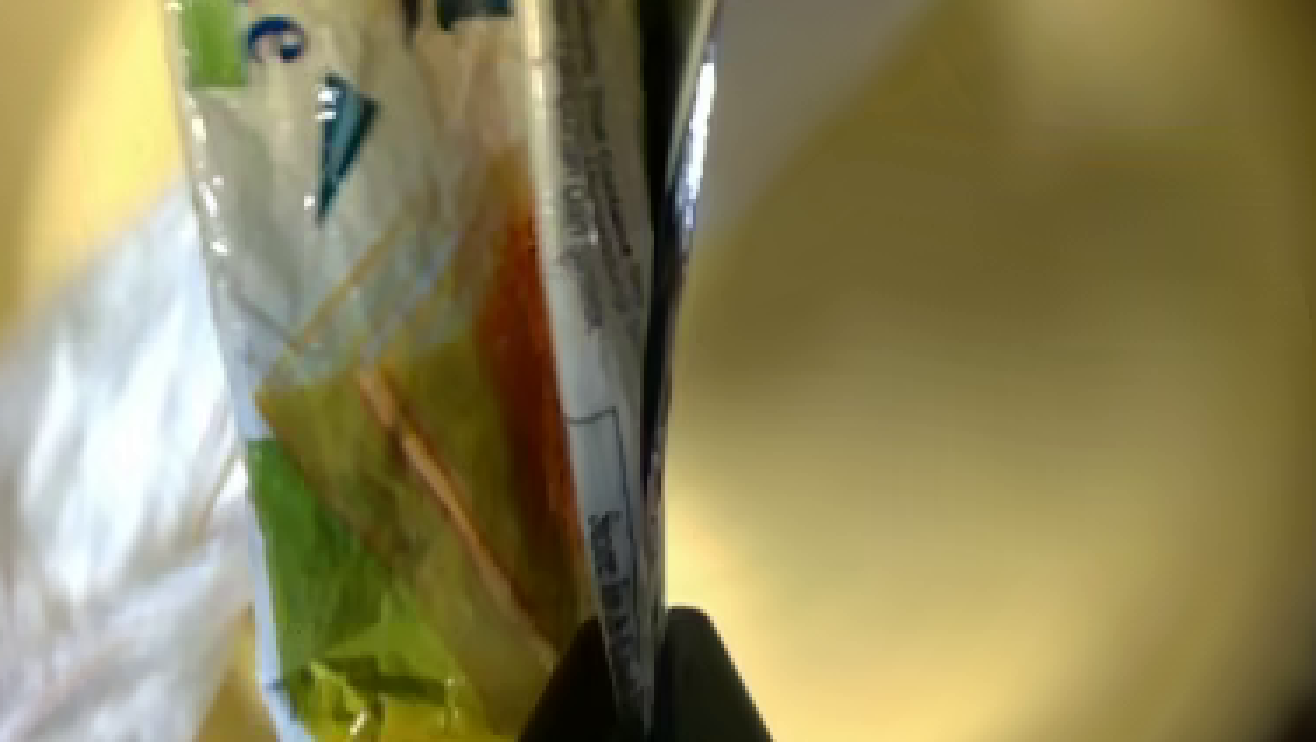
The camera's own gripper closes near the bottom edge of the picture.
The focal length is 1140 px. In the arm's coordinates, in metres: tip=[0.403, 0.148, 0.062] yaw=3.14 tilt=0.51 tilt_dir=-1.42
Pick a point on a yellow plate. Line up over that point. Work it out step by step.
Yellow plate: at (1041, 348)
Spot straight below the gripper: (670, 574)
Offset right in the picture ~ 0.052 m
Offset up in the picture ~ 0.033 m
Picture right, in the arm's axes = (cos(yaw), sin(yaw)) = (cos(3.14), sin(3.14)) = (-1.000, 0.002)
Picture up, in the arm's axes = (-sin(yaw), cos(yaw)) = (-0.002, -1.000)
Move = offset right * picture right + offset up * picture up = 0.052 * (-1.000, 0.002) + 0.033 * (-0.002, -1.000) = (-0.052, -0.033) m
Goal = tip + move = (0.403, 0.148) + (-0.052, -0.033) = (0.351, 0.115) m
Length of the move = sqrt((-0.052)**2 + (-0.033)**2) = 0.062 m
Lined up before moving (within 0.02 m)? 0.062 >= 0.02, so no
